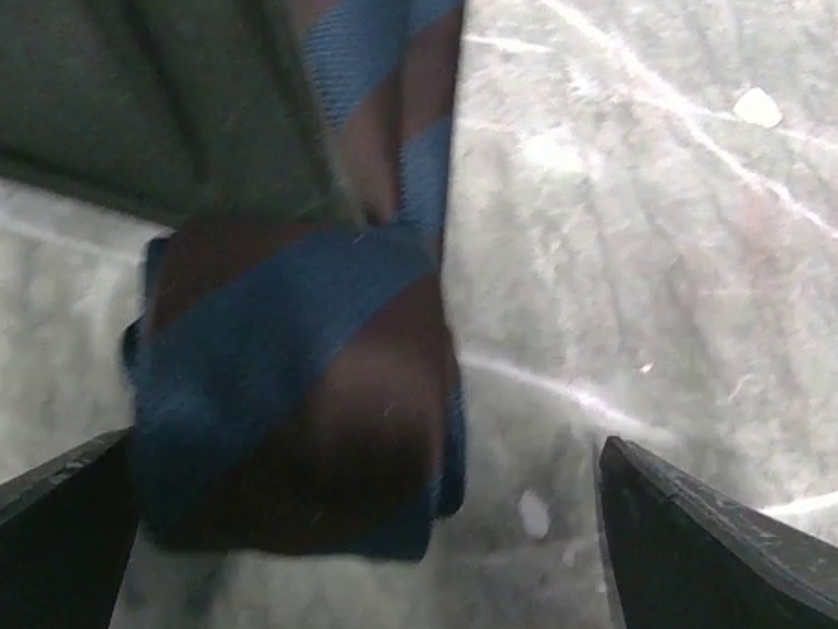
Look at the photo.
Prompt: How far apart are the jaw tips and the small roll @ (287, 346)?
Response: 45mm in a straight line.

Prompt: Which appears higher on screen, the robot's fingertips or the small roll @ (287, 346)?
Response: The small roll @ (287, 346) is higher in the photo.

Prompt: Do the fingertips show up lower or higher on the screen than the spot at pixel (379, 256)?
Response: In the picture, the fingertips appear lower than the spot at pixel (379, 256).

